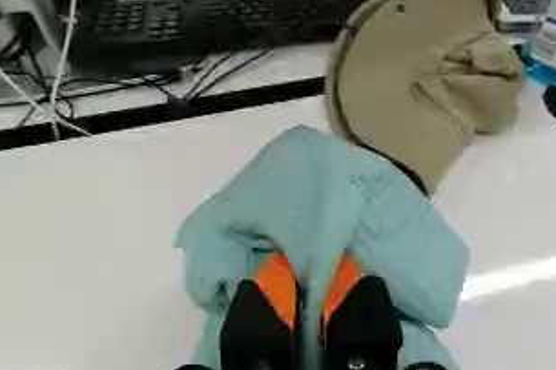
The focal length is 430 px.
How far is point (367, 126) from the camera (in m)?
0.45
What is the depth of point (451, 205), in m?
0.40
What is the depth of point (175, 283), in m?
0.35
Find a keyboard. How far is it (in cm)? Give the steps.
Pixel: (148, 37)
Edge pixels: (72, 42), (344, 21)
Apparent size = √((344 - 72)² + (42 - 21)²) = 273 px
True size ≈ 31.6 cm
Depth = focal length × true size / apparent size = 430 × 31.6 / 273 = 49.8 cm
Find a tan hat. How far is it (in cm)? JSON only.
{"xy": [423, 75], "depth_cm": 46.1}
